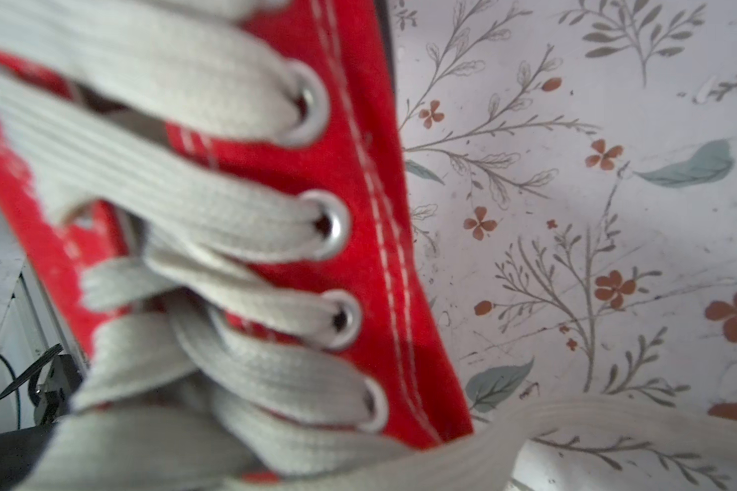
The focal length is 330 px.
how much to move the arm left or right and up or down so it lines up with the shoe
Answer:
Left 0.032 meters / up 0.079 meters
